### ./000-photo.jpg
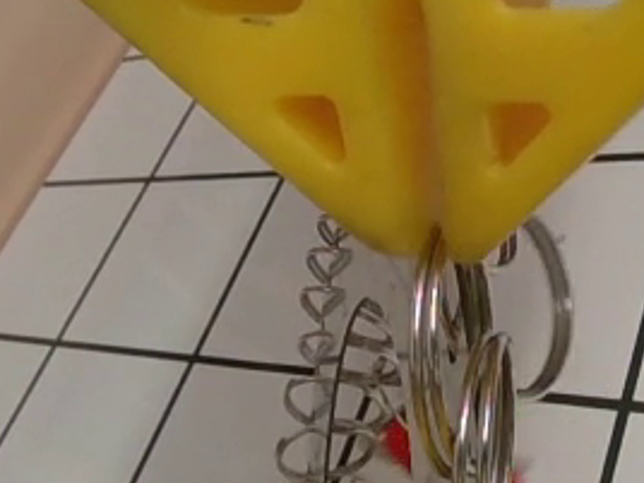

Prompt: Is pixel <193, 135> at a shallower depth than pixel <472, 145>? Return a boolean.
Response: False

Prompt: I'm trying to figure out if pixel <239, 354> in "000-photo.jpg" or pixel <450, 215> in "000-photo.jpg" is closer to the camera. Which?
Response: Pixel <450, 215> in "000-photo.jpg"

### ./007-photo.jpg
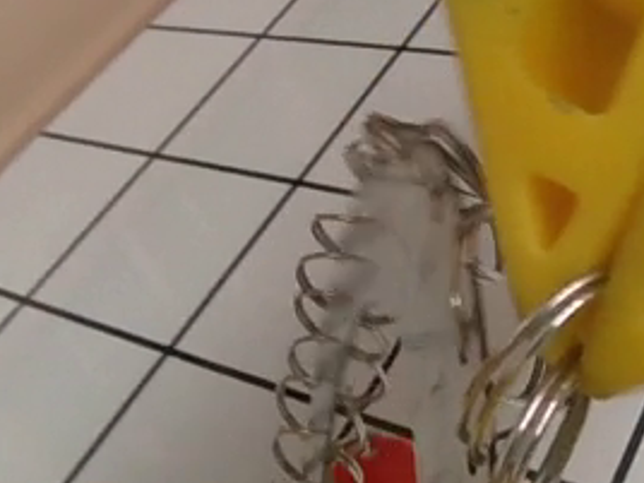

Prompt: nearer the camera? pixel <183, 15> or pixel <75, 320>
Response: Pixel <75, 320>

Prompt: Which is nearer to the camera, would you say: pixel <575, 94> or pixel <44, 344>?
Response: Pixel <575, 94>

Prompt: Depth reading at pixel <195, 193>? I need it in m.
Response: 0.480 m

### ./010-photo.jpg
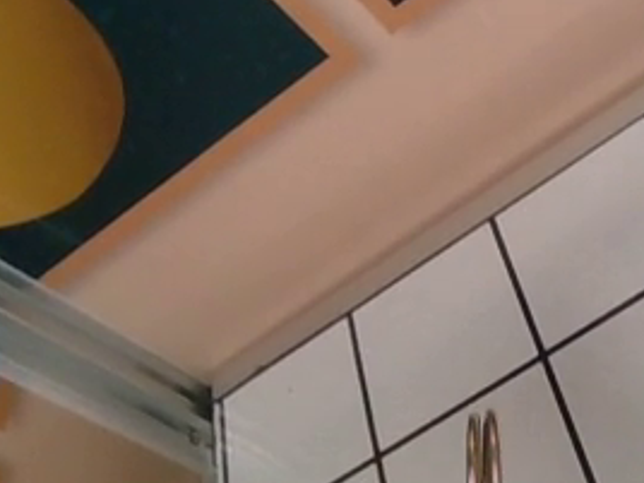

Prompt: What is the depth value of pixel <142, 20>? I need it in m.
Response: 0.465 m

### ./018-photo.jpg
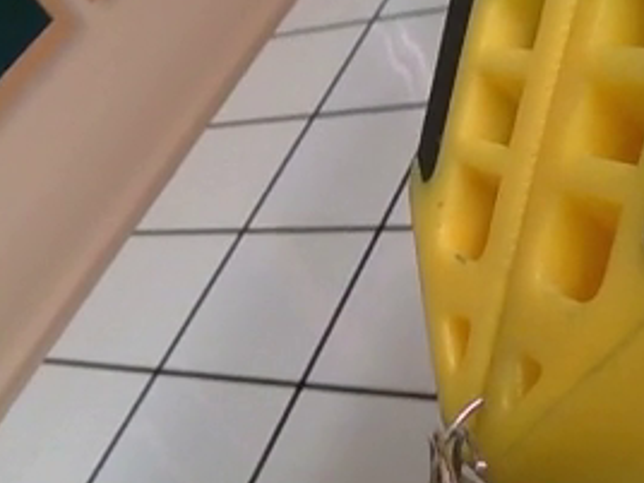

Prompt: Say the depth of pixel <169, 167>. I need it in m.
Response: 0.678 m

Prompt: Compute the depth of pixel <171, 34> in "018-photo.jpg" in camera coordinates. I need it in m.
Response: 0.722 m

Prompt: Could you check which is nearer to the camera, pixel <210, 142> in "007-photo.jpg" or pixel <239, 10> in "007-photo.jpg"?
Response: Pixel <210, 142> in "007-photo.jpg"

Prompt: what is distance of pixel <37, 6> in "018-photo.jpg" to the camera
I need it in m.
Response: 0.640 m

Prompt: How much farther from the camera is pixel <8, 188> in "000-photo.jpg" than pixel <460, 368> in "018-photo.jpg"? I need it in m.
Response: 0.508 m

